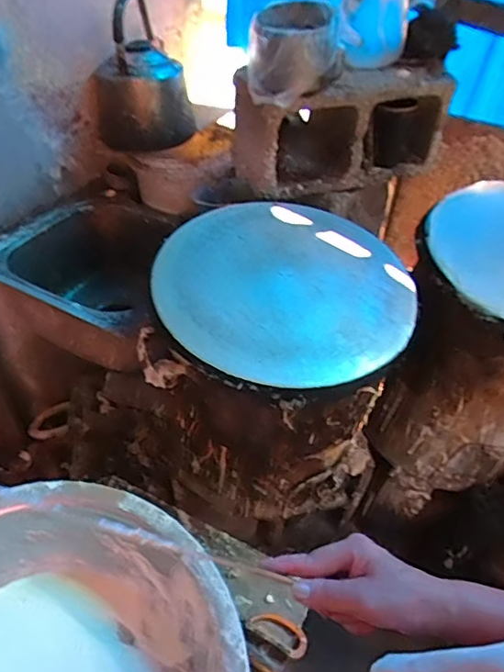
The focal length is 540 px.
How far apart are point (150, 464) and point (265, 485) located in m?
0.35

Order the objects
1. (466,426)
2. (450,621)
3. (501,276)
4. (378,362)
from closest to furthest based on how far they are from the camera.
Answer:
(450,621) → (378,362) → (501,276) → (466,426)

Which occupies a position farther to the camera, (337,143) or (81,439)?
(81,439)

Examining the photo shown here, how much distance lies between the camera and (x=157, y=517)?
0.73 m

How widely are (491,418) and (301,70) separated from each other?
0.69 m

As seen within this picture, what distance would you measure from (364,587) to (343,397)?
1.143 ft

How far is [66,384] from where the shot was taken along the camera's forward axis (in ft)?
4.56

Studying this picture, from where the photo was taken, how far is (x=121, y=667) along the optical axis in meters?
0.74

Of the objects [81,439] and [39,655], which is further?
[81,439]

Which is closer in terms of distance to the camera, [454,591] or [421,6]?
[454,591]

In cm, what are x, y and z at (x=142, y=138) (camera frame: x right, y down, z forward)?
(-22.8, -41.3, 113.2)

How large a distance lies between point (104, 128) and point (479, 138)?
2.757 ft

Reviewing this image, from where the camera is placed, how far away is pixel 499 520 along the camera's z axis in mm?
1159

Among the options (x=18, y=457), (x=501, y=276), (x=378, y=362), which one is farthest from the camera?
(x=18, y=457)

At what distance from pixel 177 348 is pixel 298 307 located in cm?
17.7

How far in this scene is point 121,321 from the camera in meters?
0.94

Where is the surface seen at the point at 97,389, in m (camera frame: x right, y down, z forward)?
(-0.325, 0.113, 1.131)

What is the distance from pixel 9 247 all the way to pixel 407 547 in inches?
44.33

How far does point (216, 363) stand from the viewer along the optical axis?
0.69 m

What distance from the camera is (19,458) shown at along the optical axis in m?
1.40

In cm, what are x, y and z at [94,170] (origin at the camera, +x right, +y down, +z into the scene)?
(-35.9, -37.6, 122.9)

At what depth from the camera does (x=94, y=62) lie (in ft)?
3.65

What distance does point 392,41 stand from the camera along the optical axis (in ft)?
3.25
